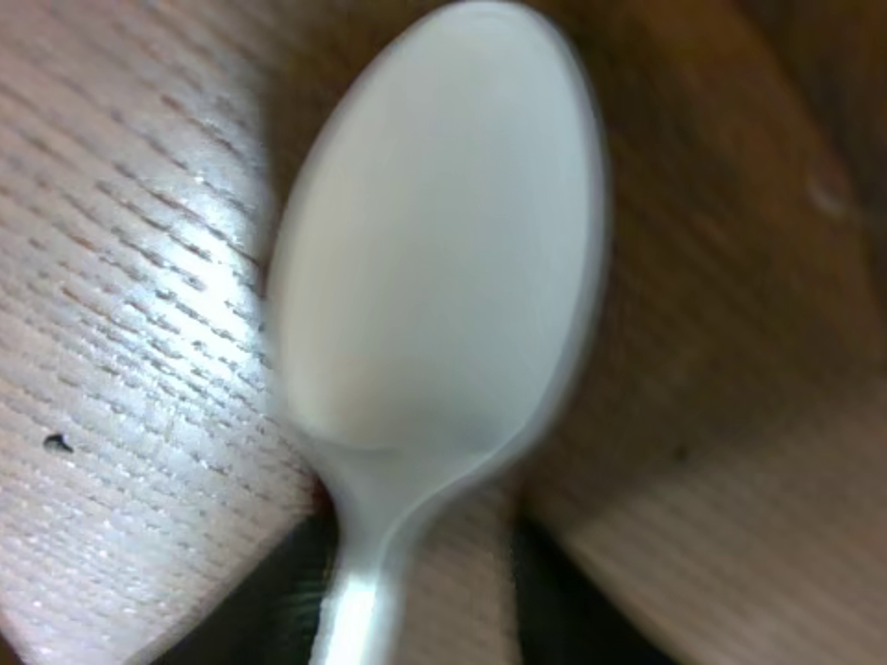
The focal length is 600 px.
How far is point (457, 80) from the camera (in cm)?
6.3
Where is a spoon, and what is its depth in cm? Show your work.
Pixel: (437, 270)
Edge pixels: (272, 333), (584, 333)
Apparent size = 584 - 272 = 312 px
Real size ≈ 4.1 cm
Distance = focal length * real size / apparent size = 600 * 4.1 / 312 = 7.9 cm
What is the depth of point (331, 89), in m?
0.07
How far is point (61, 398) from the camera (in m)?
0.09
